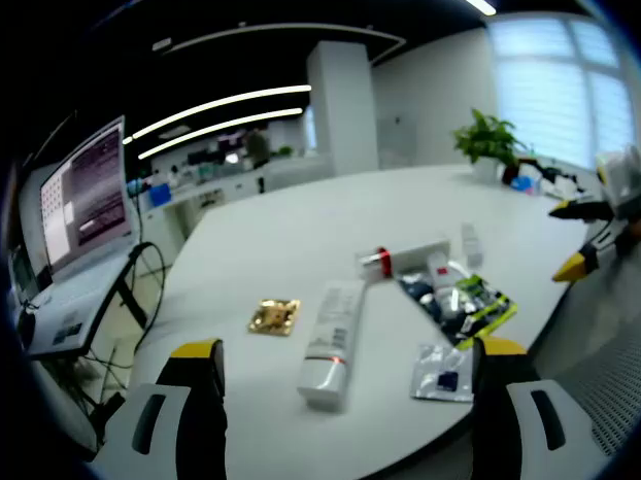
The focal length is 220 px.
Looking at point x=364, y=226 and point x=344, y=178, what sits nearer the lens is point x=364, y=226.
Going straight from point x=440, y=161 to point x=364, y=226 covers 8.6 feet.
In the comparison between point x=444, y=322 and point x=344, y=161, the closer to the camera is point x=444, y=322.
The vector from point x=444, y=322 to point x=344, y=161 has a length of 9.1 feet.
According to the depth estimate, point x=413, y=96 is 7.9 feet from the camera.
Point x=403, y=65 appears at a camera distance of 7.5 feet.
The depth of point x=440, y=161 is 8.0 feet.
